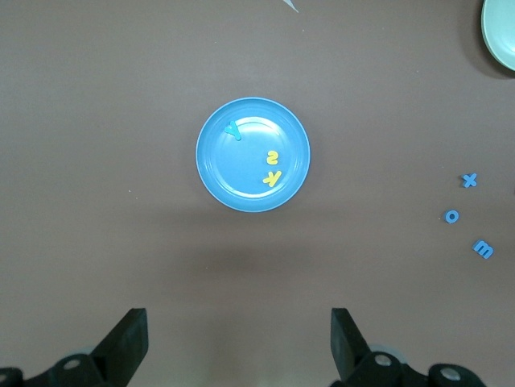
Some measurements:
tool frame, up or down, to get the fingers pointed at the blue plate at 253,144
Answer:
up
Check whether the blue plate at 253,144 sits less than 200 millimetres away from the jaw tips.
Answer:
no
